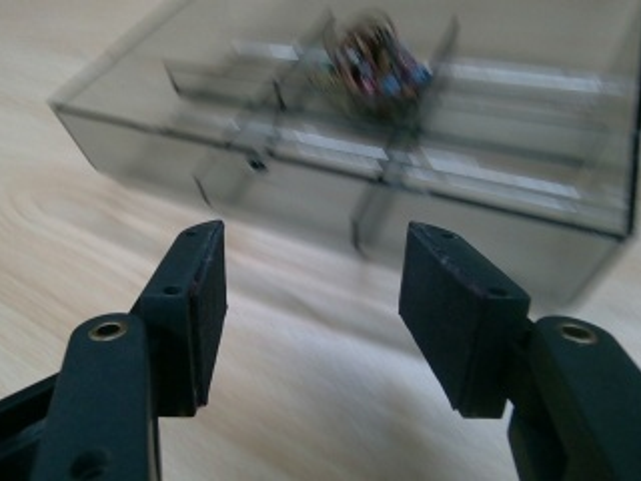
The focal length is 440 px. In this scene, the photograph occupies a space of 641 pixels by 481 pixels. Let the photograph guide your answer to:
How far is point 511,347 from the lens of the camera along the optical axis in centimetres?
7.5

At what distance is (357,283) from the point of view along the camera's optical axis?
14.9 cm

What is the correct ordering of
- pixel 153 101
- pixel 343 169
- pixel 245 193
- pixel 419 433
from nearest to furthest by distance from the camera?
pixel 419 433
pixel 245 193
pixel 343 169
pixel 153 101

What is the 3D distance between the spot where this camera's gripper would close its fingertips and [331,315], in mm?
35

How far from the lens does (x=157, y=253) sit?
0.165m

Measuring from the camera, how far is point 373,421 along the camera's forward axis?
0.121m

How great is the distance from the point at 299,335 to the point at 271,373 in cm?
1.5

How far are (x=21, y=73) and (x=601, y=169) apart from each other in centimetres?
32.6

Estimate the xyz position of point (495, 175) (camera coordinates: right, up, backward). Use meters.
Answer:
(0.065, 0.025, -0.170)

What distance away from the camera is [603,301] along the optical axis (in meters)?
0.137

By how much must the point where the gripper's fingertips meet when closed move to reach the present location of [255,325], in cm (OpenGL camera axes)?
(-2.0, -2.2, -2.9)

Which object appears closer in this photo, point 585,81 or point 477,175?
point 477,175

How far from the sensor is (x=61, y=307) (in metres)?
0.153

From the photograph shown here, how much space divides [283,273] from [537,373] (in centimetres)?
9.8

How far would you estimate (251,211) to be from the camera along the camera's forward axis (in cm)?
16.7

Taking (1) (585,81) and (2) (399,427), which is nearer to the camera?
(2) (399,427)

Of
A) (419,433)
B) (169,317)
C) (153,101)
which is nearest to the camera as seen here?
(169,317)

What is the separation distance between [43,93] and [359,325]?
24.3 cm

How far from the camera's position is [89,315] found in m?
0.150

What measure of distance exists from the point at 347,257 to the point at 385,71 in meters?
0.086

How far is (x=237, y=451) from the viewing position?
0.119 m

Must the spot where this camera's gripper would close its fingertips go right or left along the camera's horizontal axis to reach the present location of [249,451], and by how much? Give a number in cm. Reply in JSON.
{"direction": "left", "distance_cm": 1.8}

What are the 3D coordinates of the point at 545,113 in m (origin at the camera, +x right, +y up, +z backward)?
(0.093, 0.053, -0.189)

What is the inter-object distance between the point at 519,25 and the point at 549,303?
0.545ft

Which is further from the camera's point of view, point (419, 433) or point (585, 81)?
point (585, 81)

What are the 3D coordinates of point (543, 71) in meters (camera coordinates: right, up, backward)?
(0.101, 0.077, -0.207)

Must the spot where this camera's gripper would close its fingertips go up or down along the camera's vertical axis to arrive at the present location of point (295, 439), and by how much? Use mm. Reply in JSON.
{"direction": "down", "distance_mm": 49}
